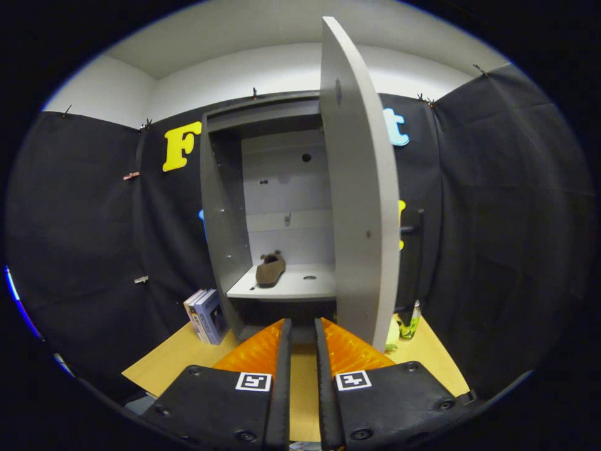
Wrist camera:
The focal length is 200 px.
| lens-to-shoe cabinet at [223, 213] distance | 603 millimeters |
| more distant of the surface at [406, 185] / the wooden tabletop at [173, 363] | The surface at [406, 185] |
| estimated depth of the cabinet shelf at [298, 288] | 568 millimeters |
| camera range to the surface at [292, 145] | 748 millimeters |
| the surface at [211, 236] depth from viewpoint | 520 millimeters |
